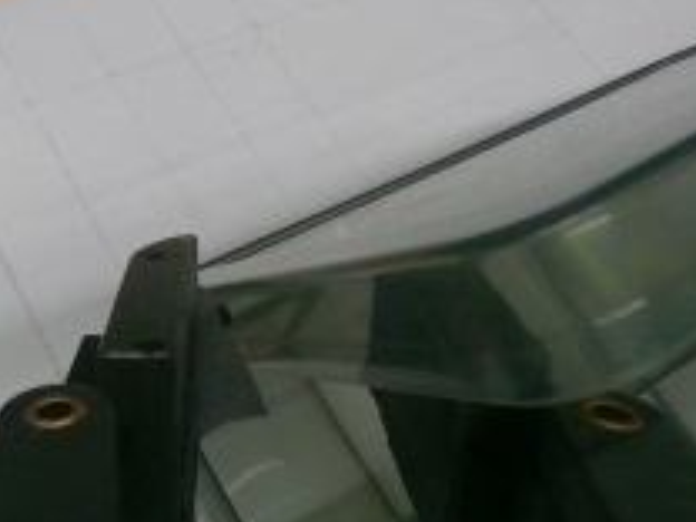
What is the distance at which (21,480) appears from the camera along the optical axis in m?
0.060

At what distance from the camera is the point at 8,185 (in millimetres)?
215

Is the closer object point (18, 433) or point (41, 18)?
point (18, 433)

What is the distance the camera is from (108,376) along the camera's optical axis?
0.076 m

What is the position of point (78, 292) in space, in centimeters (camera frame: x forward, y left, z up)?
(20.6, 8.0, -0.9)

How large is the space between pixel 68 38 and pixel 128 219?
7.8 centimetres

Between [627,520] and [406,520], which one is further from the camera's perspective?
[406,520]

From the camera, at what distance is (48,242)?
210 millimetres

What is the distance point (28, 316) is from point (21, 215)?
0.112 feet

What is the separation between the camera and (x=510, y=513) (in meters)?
0.082

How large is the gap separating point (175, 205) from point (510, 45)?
0.159 meters

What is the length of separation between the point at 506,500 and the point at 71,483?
0.046m

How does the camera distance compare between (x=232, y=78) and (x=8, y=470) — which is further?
(x=232, y=78)

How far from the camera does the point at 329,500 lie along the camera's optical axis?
200 millimetres

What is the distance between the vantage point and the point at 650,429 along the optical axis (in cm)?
7.5

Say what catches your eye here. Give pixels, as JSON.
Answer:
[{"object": "lid", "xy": [593, 229]}]

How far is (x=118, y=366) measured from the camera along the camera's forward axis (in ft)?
0.251

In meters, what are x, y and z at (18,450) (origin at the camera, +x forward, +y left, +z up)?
(0.063, 0.031, -0.018)
